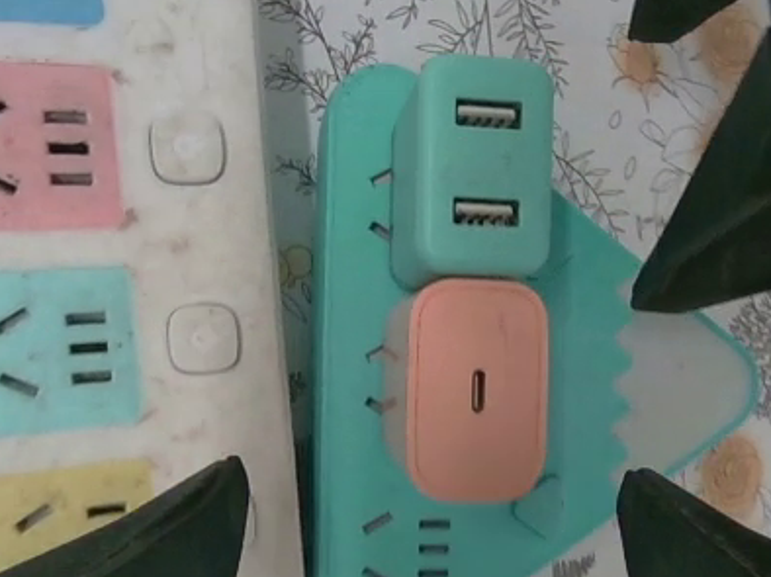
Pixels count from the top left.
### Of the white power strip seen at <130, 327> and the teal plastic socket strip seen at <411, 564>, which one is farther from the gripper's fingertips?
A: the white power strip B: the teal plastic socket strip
A: the white power strip

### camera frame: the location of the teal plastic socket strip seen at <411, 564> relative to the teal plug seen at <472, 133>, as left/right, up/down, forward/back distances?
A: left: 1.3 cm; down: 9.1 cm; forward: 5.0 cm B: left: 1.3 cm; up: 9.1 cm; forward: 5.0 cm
A: left: 1.3 cm; down: 9.1 cm; forward: 5.0 cm

